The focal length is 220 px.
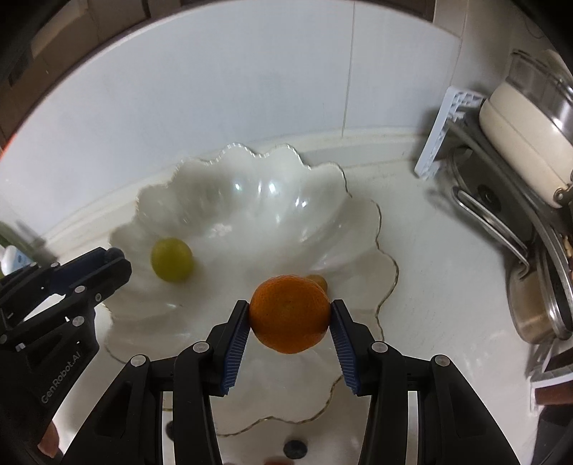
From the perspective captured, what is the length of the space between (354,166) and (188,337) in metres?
0.320

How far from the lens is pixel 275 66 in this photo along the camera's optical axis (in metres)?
0.175

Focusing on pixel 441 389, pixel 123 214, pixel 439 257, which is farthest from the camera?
pixel 123 214

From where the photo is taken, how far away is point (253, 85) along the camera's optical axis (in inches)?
7.48

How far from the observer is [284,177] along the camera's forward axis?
9.51 inches

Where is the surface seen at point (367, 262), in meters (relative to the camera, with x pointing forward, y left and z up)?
(0.184, -0.068, -0.014)

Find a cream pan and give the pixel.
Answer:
[519,150]

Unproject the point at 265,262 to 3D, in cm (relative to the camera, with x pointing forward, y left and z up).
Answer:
(23.7, 2.6, -1.8)

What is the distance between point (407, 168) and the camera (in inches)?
12.47

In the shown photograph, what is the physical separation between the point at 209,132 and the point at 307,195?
14.0 centimetres

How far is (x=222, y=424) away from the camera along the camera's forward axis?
0.112m

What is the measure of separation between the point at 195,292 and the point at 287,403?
151mm

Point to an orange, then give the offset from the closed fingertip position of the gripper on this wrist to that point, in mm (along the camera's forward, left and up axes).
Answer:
(290, 317), offset (-27, 1, 2)

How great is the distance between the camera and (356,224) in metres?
0.201

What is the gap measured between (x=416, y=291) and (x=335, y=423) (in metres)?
0.167

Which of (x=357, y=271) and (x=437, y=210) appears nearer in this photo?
(x=357, y=271)

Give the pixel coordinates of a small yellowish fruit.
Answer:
(319, 279)

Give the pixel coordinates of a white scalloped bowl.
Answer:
(251, 200)

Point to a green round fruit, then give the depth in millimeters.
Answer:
(172, 259), 201 millimeters

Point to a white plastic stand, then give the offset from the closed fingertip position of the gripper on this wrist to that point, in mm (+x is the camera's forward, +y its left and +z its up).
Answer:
(441,136), offset (86, -199, 181)

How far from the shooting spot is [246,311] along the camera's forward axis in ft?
0.362

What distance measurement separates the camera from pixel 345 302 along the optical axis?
18.7cm

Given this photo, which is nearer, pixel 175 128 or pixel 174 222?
pixel 175 128
